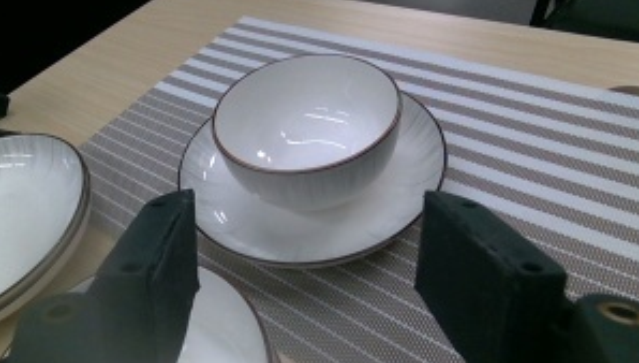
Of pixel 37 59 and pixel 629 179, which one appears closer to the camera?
pixel 629 179

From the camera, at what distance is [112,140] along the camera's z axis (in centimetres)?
40.5

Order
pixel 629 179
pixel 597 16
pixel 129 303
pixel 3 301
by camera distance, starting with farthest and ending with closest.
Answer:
1. pixel 597 16
2. pixel 629 179
3. pixel 3 301
4. pixel 129 303

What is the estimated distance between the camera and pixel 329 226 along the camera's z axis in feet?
1.005

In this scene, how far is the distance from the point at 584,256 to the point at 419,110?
13.6 cm

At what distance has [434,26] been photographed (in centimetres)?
47.3

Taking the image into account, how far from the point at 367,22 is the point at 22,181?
363 mm

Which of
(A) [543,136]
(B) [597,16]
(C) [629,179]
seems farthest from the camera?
(B) [597,16]

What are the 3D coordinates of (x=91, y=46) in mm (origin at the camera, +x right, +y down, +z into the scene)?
(-277, -164, 539)

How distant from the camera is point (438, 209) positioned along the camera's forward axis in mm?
92

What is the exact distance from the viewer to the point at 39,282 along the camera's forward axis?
264 millimetres

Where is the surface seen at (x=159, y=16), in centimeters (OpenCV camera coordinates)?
(-20.2, -20.8, 57.2)

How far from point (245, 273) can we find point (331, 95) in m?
0.133

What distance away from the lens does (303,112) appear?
1.030 ft

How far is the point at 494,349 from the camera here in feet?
0.246

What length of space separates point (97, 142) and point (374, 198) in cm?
25.7

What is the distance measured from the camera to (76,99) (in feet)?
1.513

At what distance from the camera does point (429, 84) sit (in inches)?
16.08

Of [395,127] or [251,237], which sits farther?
[251,237]

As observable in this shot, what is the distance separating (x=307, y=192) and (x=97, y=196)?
7.83 inches

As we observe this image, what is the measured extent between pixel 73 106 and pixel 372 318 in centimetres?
37.1

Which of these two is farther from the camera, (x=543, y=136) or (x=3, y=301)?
(x=543, y=136)

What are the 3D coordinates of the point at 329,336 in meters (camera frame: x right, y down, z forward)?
(0.005, 0.087, 0.261)
